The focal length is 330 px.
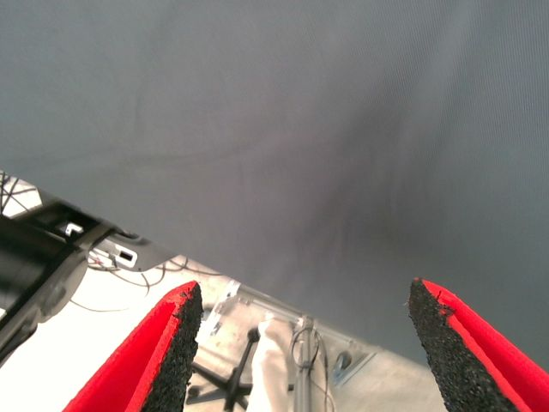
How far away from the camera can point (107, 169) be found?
0.231 metres

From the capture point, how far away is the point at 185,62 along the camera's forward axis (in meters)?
0.196

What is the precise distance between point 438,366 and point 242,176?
172mm

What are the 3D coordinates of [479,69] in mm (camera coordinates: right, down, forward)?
(117, -82, 188)

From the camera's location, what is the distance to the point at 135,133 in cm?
21.8

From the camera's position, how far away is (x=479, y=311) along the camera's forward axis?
264 millimetres

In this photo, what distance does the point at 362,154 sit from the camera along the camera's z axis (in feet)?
0.707

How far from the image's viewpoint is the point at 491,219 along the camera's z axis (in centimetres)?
23.1

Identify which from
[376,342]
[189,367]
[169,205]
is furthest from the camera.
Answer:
[376,342]

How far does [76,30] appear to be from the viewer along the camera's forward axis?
0.191 meters

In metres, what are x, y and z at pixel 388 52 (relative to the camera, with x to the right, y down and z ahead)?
(0.063, -0.091, 0.187)

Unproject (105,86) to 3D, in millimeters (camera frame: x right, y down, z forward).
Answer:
(-107, -79, 205)

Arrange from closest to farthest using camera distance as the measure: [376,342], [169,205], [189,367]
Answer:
[189,367] < [169,205] < [376,342]

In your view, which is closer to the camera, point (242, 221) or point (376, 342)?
point (242, 221)

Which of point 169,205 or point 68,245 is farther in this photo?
point 68,245

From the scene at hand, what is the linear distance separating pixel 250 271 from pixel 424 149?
0.154 metres

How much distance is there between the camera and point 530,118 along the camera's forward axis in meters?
0.199

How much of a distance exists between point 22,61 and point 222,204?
151mm

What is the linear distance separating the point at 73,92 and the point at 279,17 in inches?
5.38

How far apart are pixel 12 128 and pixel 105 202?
0.075m

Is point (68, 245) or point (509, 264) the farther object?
point (68, 245)

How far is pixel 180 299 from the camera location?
8.4 centimetres

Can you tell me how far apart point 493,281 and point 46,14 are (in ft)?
1.145
